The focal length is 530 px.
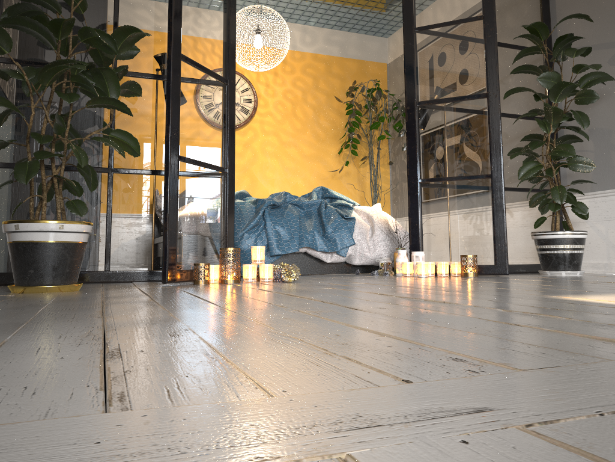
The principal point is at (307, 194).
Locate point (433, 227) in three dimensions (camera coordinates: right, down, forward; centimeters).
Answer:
(87, 22, 366)

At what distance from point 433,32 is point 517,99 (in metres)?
0.94

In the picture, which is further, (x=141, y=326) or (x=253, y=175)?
(x=253, y=175)

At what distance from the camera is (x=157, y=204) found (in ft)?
10.2

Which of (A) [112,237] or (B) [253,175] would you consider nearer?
(A) [112,237]

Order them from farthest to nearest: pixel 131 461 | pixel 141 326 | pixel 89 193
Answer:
pixel 89 193 → pixel 141 326 → pixel 131 461

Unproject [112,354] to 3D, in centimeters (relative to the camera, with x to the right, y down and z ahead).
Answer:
(-29, 23, 78)

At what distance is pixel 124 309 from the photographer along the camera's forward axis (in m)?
1.45

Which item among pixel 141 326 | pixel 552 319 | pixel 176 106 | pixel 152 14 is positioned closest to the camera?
pixel 141 326

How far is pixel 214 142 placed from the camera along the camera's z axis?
3122mm

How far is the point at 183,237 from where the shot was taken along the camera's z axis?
2.80 metres

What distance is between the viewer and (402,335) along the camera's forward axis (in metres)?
0.94

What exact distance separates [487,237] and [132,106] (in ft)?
7.83

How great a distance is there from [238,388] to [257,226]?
320 centimetres

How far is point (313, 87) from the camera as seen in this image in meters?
6.51

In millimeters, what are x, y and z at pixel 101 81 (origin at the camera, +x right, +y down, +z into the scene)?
(-1034, -566, 2663)

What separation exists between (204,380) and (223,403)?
10cm

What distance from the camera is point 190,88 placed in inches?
115

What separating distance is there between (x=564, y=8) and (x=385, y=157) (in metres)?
2.90

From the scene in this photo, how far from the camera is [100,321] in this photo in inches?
46.6

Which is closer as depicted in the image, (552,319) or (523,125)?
(552,319)

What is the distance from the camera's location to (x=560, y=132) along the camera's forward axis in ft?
14.0

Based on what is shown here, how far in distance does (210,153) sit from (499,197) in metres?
1.89
